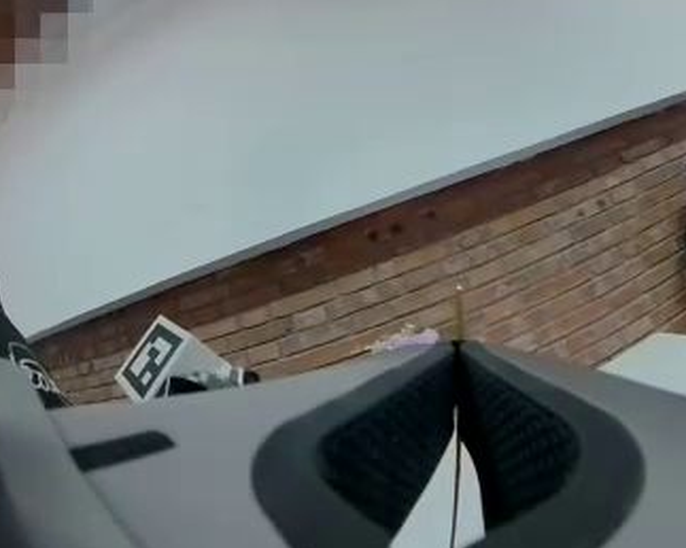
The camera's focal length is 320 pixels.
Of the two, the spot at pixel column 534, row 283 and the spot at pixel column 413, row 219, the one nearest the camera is the spot at pixel column 534, row 283.
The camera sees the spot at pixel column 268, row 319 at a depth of 111.3 centimetres.
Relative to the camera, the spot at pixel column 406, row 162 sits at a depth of 86.3 centimetres.
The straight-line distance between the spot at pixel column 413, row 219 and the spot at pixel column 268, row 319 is 56.7 centimetres.
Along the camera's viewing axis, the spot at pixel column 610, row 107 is 66.6 centimetres out.
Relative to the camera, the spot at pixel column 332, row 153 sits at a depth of 93.9 centimetres.
